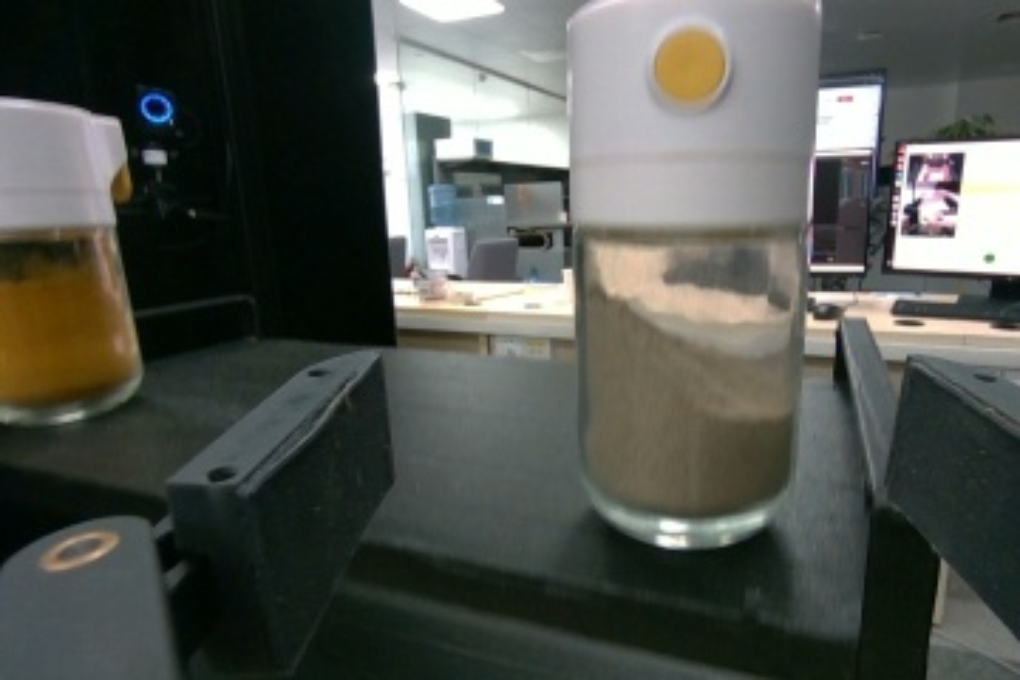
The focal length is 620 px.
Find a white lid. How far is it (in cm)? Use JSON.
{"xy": [52, 148], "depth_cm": 22.3}
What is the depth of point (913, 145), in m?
1.630
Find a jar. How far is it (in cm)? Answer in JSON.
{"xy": [60, 364], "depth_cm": 23.0}
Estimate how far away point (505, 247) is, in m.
3.867
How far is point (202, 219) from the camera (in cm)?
125.7
